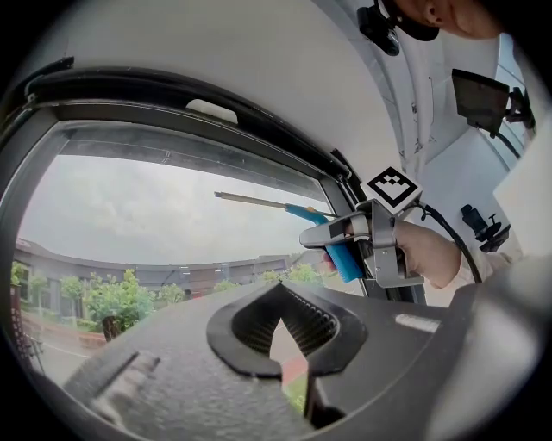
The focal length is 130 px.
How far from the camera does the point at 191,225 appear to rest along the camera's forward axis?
0.168 metres

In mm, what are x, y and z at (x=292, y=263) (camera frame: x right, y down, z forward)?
(30, 90, 243)

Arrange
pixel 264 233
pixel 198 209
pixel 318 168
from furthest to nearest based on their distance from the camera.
pixel 318 168, pixel 264 233, pixel 198 209

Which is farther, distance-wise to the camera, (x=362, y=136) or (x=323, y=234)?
(x=362, y=136)

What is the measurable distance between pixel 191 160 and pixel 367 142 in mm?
628

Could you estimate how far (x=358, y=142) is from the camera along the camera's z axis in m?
0.436

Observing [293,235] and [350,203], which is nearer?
[293,235]

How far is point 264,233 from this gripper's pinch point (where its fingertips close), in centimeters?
13.2

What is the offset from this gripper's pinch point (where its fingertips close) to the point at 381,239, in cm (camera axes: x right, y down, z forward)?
(11.2, -2.9, 1.6)

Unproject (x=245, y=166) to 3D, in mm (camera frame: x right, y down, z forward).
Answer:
(-71, -114, 274)

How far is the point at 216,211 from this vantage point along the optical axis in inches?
7.87

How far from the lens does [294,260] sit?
0.249 m

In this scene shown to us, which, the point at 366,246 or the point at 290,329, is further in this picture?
the point at 366,246

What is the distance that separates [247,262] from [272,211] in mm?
116

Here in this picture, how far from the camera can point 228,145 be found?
0.854 feet

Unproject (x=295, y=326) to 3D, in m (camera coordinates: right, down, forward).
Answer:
(0.014, 0.082, 0.081)

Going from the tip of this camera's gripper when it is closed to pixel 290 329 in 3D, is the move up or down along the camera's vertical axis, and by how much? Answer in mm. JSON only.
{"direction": "down", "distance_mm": 37}

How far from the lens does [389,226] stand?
122mm

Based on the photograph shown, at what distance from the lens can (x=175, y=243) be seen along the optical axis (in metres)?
0.147

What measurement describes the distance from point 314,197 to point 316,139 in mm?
211

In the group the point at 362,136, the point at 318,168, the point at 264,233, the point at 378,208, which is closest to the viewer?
the point at 378,208

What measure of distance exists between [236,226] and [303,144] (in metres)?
0.217

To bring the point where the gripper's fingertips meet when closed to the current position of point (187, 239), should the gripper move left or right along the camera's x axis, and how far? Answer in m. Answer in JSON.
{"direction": "left", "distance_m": 0.132}

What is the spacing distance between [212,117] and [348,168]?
1.486ft

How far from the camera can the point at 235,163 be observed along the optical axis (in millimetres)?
260

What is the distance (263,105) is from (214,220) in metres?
0.308

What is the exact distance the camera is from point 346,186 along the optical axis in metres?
0.394
